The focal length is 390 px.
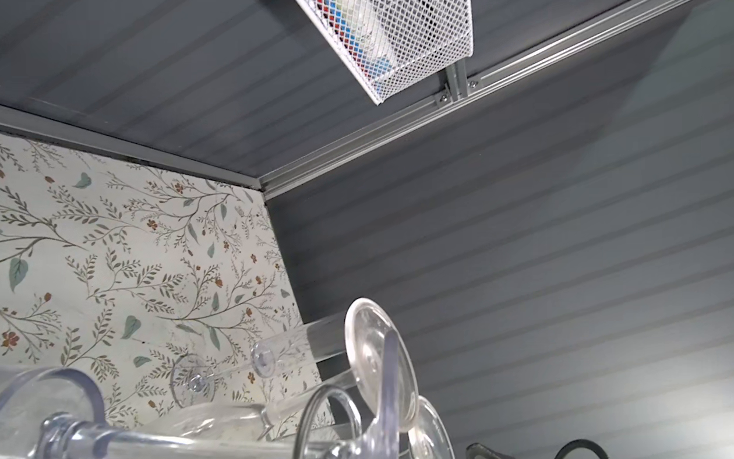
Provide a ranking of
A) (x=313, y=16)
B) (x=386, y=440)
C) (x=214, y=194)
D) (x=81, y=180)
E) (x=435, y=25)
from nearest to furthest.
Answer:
(x=386, y=440) → (x=313, y=16) → (x=435, y=25) → (x=81, y=180) → (x=214, y=194)

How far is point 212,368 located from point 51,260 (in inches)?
9.00

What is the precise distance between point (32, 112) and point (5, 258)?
0.186 meters

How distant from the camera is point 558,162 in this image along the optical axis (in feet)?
2.463

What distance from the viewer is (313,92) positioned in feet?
2.113

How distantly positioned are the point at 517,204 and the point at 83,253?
69.4 cm

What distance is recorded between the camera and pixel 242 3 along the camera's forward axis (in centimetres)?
43.5

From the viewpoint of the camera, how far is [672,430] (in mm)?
664

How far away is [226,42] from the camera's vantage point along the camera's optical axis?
480 mm

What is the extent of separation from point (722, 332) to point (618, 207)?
0.272 metres

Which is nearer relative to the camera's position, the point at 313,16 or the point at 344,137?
the point at 313,16

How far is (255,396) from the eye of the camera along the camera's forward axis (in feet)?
1.983

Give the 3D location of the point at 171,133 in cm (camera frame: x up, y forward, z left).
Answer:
(13.0, 62.0, 29.1)

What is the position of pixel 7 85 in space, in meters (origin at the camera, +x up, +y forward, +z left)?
(0.133, 0.434, 0.364)

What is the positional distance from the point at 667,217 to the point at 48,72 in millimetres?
913

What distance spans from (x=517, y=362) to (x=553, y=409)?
11.0 centimetres

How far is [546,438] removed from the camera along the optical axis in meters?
0.728

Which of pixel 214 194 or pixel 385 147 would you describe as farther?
pixel 385 147

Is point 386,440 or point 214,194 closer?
point 386,440

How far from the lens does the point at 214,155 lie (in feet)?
2.408

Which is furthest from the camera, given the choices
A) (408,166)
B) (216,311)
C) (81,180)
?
(408,166)

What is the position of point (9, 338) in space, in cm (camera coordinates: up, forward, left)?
(-9.1, 35.2, 31.5)

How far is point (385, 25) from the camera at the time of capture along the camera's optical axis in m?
0.369
